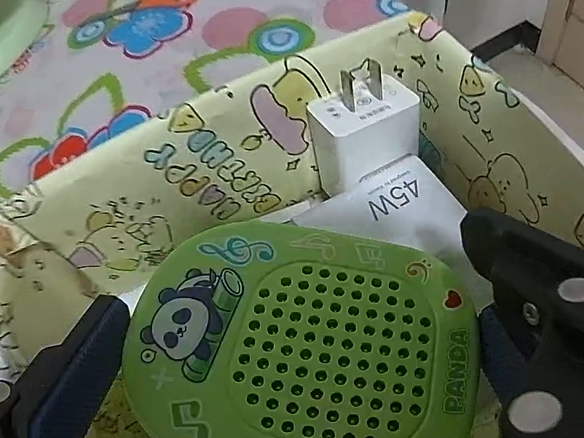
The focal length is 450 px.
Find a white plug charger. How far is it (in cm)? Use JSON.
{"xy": [364, 125], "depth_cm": 16.0}
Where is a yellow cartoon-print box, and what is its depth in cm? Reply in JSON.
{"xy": [216, 119], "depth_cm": 16.0}
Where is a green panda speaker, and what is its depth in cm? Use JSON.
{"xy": [303, 366], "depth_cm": 9.9}
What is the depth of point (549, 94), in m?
1.166
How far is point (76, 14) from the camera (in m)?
0.396
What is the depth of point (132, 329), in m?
0.104
